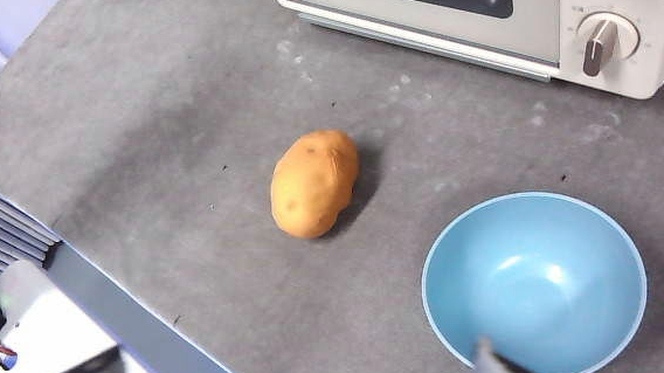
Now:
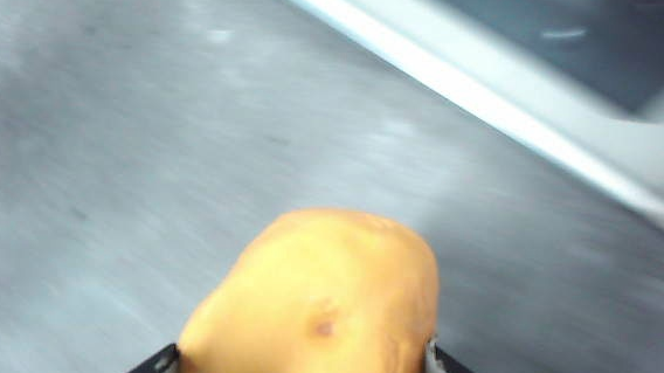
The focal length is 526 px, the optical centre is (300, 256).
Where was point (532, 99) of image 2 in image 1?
[464, 34]
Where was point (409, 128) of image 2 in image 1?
[409, 78]
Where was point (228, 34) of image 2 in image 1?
[303, 57]
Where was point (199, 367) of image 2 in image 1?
moved
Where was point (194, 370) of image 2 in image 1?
moved
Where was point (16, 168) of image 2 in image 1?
[192, 150]
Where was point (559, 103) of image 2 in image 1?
[475, 29]
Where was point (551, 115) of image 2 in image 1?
[477, 39]
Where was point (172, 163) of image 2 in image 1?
[273, 128]
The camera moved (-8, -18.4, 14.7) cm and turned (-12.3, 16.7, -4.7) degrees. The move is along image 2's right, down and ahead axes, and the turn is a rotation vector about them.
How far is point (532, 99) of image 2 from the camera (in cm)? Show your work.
Same point in image 1: (464, 34)
Lens distortion: small
Corrected for the turn = (464, 34) rotated by (12.3, -16.7, 4.7) degrees = (338, -88)
Disparity in x = 338 - 532 = -194 px
Pixels from centre = 338 - 300 = 38 px
Depth = (focal length * move right - pixels from centre * move ahead) / disparity = (526 * (-8) - 38 * 14.7) / (-194) = (-4208 - 558.6) / (-194) = -4766.6 / (-194) = 24.6 cm
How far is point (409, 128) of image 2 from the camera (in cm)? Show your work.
Same point in image 1: (409, 78)
Lens distortion: small
Corrected for the turn = (409, 78) rotated by (12.3, -16.7, 4.7) degrees = (277, -50)
Disparity in y = -50 - 128 = -178 px
Pixels from centre = -50 - 256 = -306 px
Depth = (focal length * move down - pixels from centre * move ahead) / disparity = (526 * (-18.4) - (-306) * 14.7) / (-178) = (-9678.4 - (-4498.2)) / (-178) = -5180.2 / (-178) = 29.1 cm
